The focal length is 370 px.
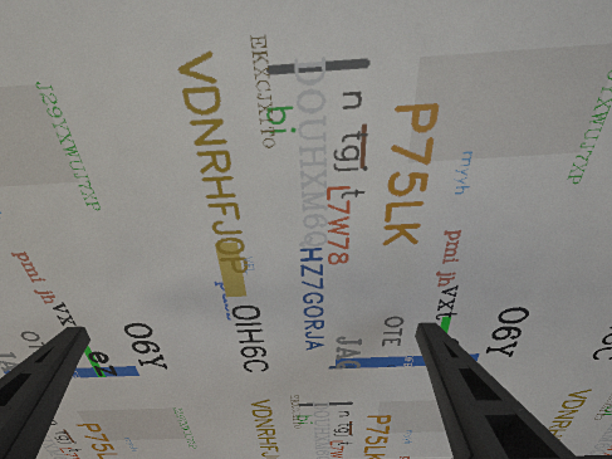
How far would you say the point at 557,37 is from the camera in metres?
0.069

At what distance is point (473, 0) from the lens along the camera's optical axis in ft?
0.213

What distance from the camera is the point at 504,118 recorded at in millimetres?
76

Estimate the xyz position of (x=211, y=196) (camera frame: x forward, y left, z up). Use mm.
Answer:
(83, 22, 7)

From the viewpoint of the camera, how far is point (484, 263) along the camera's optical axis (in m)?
0.096

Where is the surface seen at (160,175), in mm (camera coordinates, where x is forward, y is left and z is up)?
(80, 32, 12)

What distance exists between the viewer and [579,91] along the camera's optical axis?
0.242 feet

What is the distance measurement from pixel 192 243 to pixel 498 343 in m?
0.095

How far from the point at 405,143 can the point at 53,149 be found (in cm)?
7.5

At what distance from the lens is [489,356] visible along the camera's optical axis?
0.379 ft

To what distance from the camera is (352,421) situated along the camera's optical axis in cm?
13.4

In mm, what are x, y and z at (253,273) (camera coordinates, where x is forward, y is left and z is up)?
(95, 14, -12)

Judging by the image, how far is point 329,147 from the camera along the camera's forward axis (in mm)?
78

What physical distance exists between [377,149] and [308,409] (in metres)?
0.097

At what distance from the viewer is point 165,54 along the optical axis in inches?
2.65
